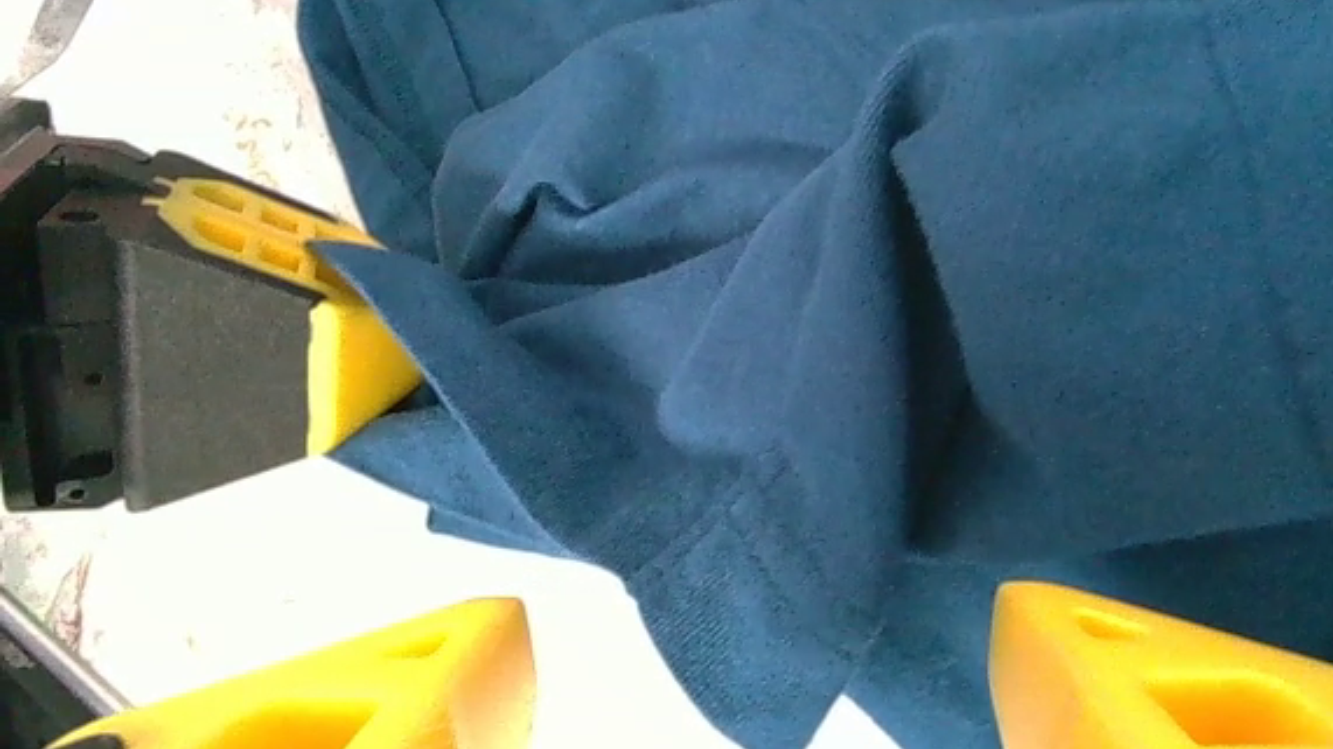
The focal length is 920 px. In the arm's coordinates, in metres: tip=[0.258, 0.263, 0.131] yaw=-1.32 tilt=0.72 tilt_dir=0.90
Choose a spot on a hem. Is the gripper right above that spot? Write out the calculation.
Hem: at (724, 626)
Where the gripper would land: (859, 580)
Offset right in the picture ≈ -0.018 m
Offset up in the picture ≈ -0.007 m
Picture right, in the arm's axes = (cos(yaw), sin(yaw)) = (cos(-1.32), sin(-1.32)) = (0.248, -0.969)
Picture up, in the arm's axes = (-sin(yaw), cos(yaw)) = (0.969, 0.248)
Move = offset right × picture right + offset up × picture up = -0.018 × (0.248, -0.969) + (-0.007) × (0.969, 0.248) = (-0.011, 0.016) m
New position = tip + move = (0.258, 0.263) + (-0.011, 0.016) = (0.247, 0.279) m
Length of the move = √((-0.011)² + 0.016²) = 0.019 m
Lined up (within 0.02 m)? 0.019 < 0.02, so yes
